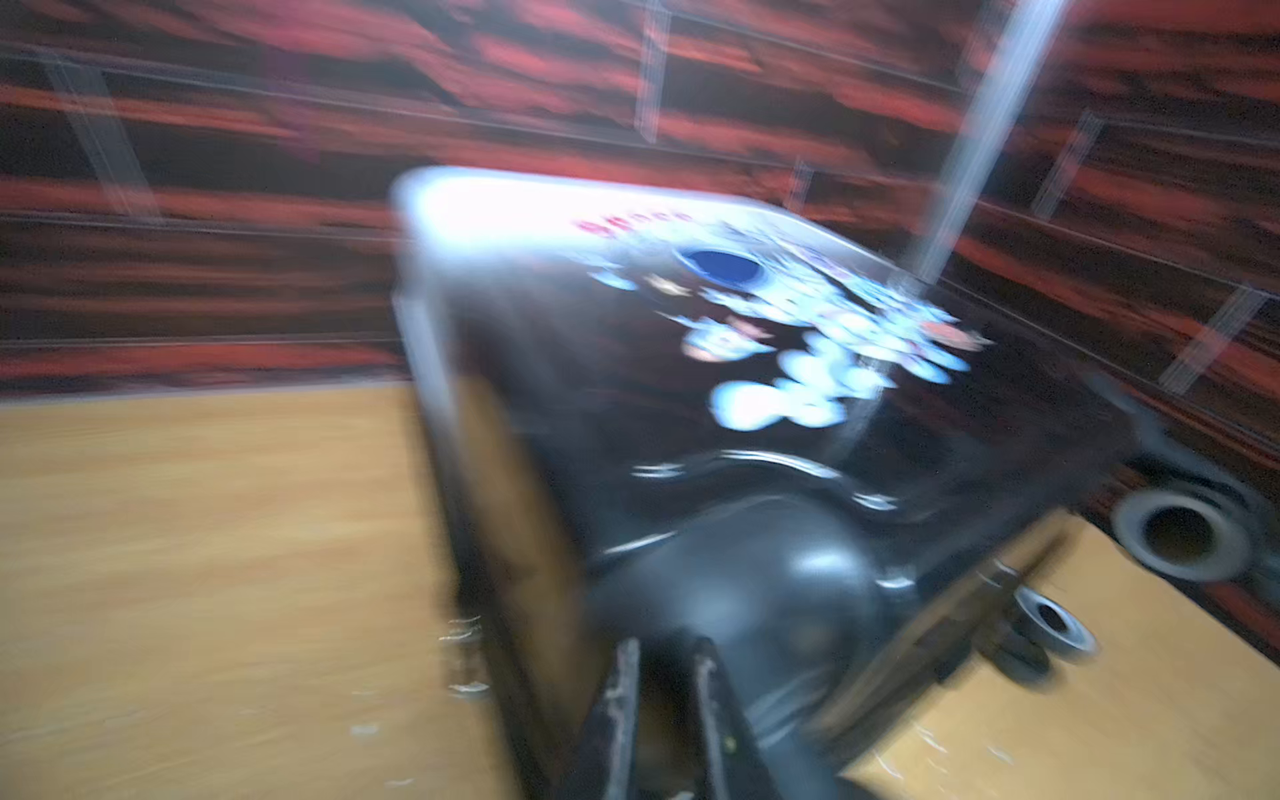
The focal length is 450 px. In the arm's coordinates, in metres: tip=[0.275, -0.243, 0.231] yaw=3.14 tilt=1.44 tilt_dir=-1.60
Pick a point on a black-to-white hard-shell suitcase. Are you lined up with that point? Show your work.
Black-to-white hard-shell suitcase: pixel (623, 387)
Spot straight below the gripper: (647, 652)
Offset right in the image ≈ -0.010 m
Offset up in the image ≈ 0.076 m
Image right, in the arm's axes = (cos(yaw), sin(yaw)) = (cos(3.14), sin(3.14)) = (-1.000, 0.002)
Image up, in the arm's axes = (-sin(yaw), cos(yaw)) = (-0.002, -1.000)
Move = offset right × image right + offset up × image up = -0.010 × (-1.000, 0.002) + 0.076 × (-0.002, -1.000) = (0.010, -0.076) m
New position = tip + move = (0.275, -0.243) + (0.010, -0.076) = (0.285, -0.319) m
Distance to move = √(0.010² + (-0.076)²) = 0.077 m
Lined up (within 0.02 m)? 0.077 ≥ 0.02, so no
